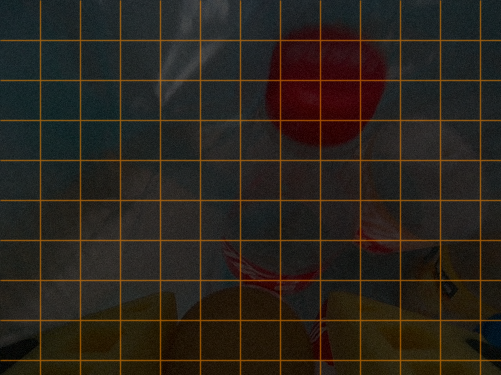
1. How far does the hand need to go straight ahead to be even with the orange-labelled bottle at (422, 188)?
4.9 cm
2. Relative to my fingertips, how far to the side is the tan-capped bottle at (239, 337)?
Left 0.4 cm
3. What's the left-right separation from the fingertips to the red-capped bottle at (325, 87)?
Right 1.7 cm
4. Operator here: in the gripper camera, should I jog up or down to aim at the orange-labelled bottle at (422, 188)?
Up
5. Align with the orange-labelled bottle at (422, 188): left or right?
Right
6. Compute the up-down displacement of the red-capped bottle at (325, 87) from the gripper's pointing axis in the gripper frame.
Up 6.3 cm
